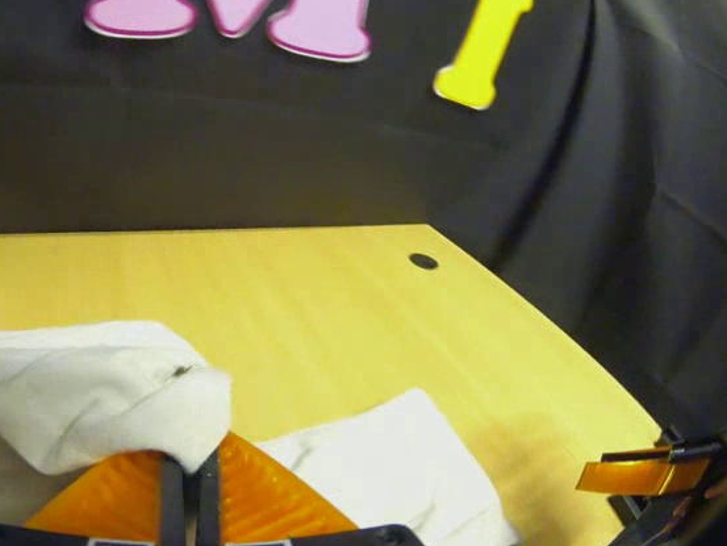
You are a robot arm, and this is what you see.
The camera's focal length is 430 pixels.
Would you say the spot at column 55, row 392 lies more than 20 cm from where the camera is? nope
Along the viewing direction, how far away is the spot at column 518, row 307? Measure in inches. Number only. 27.3
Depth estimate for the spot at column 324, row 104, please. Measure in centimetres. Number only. 50.3
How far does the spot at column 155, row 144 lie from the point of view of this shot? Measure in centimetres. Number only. 42.8
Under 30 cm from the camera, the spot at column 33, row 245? nope
